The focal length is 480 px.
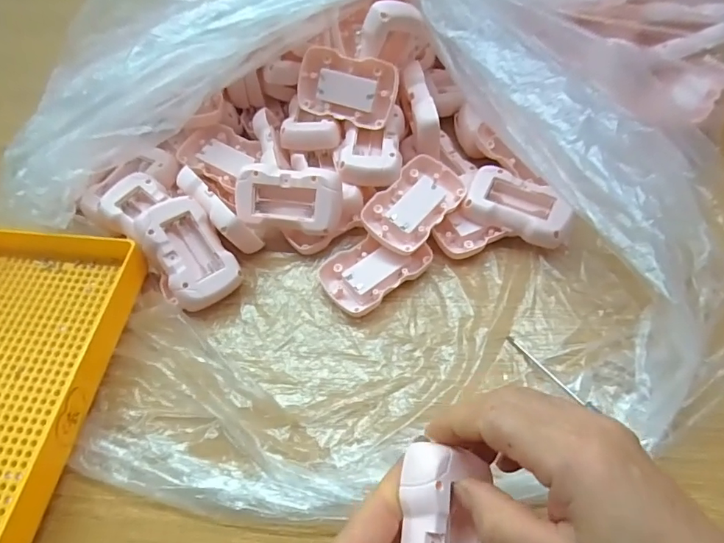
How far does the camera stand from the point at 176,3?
0.440 m

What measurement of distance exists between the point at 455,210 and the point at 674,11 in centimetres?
29.1

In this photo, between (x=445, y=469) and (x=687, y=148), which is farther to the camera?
(x=687, y=148)

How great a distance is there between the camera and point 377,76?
0.407 metres

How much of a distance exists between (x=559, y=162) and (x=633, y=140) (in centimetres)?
4.8

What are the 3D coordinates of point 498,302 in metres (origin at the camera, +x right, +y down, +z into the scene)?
(0.106, 0.024, 0.376)

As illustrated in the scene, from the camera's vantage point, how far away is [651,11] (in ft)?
1.483

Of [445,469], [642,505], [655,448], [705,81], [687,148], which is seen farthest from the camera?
[705,81]

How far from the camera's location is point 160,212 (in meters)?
0.372

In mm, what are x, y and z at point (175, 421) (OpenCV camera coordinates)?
(-129, 104, 335)

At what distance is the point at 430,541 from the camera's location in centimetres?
21.9

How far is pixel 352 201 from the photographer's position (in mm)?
410

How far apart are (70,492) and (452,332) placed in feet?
0.935

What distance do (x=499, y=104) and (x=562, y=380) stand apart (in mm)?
209

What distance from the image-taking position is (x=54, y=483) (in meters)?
0.313

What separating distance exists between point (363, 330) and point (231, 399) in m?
0.108

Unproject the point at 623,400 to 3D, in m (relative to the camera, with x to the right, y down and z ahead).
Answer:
(0.181, 0.089, 0.335)

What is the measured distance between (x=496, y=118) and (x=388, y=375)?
21.4 cm

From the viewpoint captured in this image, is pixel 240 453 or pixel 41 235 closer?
pixel 240 453

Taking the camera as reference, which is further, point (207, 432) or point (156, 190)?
point (156, 190)

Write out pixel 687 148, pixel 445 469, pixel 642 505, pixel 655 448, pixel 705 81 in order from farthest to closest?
pixel 705 81 > pixel 687 148 > pixel 655 448 > pixel 445 469 > pixel 642 505

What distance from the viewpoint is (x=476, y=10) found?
15.88 inches

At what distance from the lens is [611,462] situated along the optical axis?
7.38 inches
